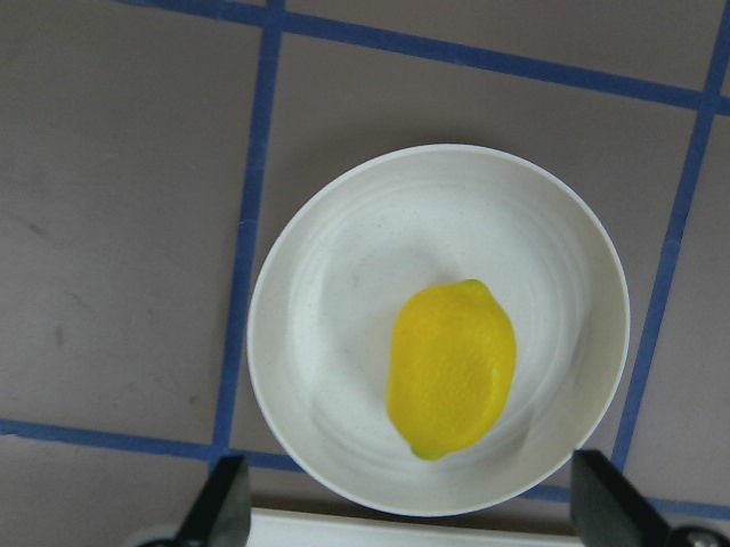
- Guess how far the spot at pixel x=477, y=81 is from the lens.
[A] 274 millimetres [B] 386 millimetres [C] 194 millimetres
- A
- Find the distance between the spot at pixel x=232, y=40 and the spot at pixel x=317, y=264.
[A] 120 millimetres [B] 73 millimetres
- A
- Roughly how far is the spot at pixel x=587, y=349 from the spot at pixel x=616, y=136 in the actual scene?
[A] 116 millimetres [B] 238 millimetres
- A
- Distance of the spot at pixel x=616, y=136 from the lens?
[A] 282 millimetres [B] 150 millimetres [C] 532 millimetres
- A
